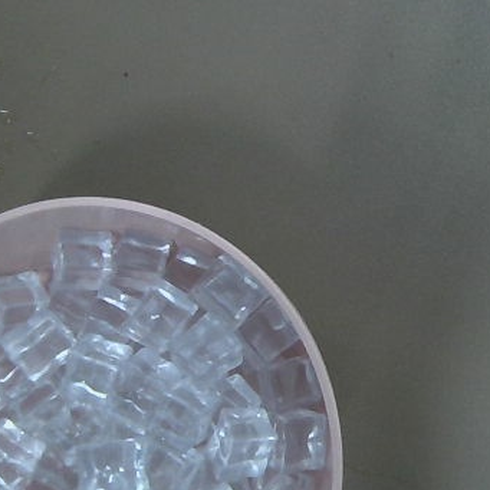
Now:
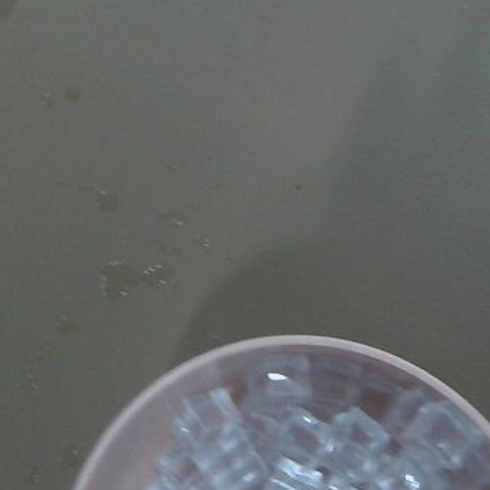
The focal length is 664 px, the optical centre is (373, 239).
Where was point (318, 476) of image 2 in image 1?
[125, 349]
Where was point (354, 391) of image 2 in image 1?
[162, 265]
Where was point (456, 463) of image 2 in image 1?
[250, 322]
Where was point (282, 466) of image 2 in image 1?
[90, 342]
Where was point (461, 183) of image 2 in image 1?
[288, 60]
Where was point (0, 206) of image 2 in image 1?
out of view
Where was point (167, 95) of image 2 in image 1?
out of view
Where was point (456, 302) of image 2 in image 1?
[287, 182]
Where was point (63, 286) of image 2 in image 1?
out of view
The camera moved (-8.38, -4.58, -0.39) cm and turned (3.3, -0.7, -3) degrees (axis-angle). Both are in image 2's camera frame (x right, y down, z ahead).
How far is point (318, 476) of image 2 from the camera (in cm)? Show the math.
Same point in image 1: (125, 349)
Lens distortion: small
Corrected for the turn = (125, 349) rotated by (-3.3, 0.7, 3) degrees = (125, 375)
Parallax in x = 125 - 318 = -193 px
Pixels from centre = 125 - 373 = -248 px
Depth = (focal length * move right - pixels from centre * move ahead) / parallax = (664 * (-8.38) - (-248) * (-0.39)) / (-193) = (-5564.32 - 96.72) / (-193) = -5661.04 / (-193) = 29.3 cm
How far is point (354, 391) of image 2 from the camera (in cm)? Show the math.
Same point in image 1: (162, 265)
Lens distortion: small
Corrected for the turn = (162, 265) rotated by (-3.3, 0.7, 3) degrees = (168, 292)
Parallax in x = 168 - 354 = -186 px
Pixels from centre = 168 - 373 = -205 px
Depth = (focal length * move right - pixels from centre * move ahead) / parallax = (664 * (-8.38) - (-205) * (-0.39)) / (-186) = (-5564.32 - 79.95) / (-186) = -5644.27 / (-186) = 30.3 cm
